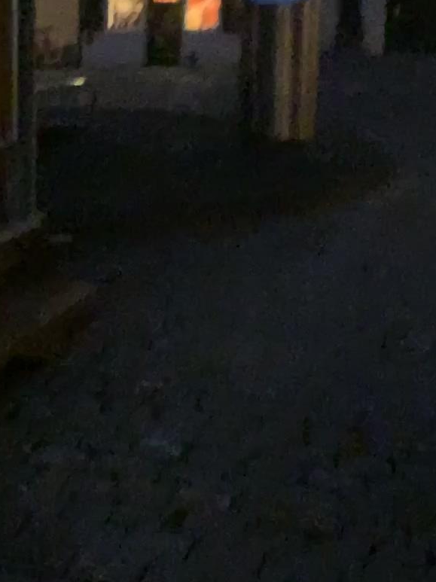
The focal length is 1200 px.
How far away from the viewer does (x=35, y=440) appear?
3.30m

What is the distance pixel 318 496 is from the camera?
10.1ft

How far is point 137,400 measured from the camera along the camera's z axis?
11.9ft

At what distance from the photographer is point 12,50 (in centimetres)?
440

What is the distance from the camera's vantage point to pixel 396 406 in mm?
3698

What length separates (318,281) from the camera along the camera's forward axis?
4888 mm
